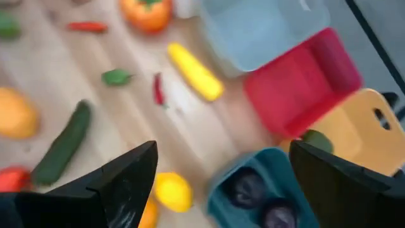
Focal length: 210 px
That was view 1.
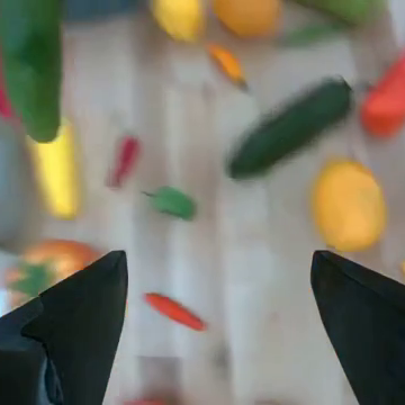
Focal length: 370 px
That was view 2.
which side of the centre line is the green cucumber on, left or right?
right
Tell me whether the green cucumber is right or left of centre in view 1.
left
